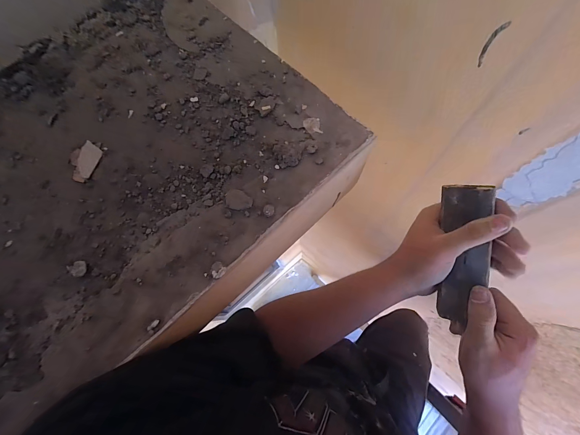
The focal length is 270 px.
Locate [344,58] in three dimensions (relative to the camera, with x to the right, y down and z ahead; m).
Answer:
(0.081, -0.238, 0.401)

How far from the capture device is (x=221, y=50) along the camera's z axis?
0.290 metres

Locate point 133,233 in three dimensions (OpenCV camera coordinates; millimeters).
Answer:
(-133, 13, 228)

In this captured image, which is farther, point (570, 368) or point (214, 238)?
point (570, 368)

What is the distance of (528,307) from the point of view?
0.462 metres

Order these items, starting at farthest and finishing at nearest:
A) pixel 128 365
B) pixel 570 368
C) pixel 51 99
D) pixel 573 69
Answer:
1. pixel 570 368
2. pixel 51 99
3. pixel 573 69
4. pixel 128 365

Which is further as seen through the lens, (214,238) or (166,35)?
(166,35)

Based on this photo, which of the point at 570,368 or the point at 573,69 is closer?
the point at 573,69

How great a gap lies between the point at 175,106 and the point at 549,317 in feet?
2.087

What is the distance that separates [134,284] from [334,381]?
0.320 m

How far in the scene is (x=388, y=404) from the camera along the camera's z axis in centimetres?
50.6

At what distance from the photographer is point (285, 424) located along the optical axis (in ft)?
0.656

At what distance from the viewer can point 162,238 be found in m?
0.225

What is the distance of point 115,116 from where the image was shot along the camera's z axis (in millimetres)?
270

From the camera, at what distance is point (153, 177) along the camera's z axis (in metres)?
0.243

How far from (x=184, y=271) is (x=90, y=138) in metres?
0.170

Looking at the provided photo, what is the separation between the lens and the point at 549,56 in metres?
0.225

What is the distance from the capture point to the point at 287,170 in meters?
0.240

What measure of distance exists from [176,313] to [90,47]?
30.9 centimetres

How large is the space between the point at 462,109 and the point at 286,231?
258 mm

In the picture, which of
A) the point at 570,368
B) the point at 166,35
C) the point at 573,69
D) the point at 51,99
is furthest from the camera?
the point at 570,368

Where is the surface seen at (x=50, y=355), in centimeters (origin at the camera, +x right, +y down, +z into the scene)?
(-17.8, 10.2, 19.9)

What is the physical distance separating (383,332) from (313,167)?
683 mm
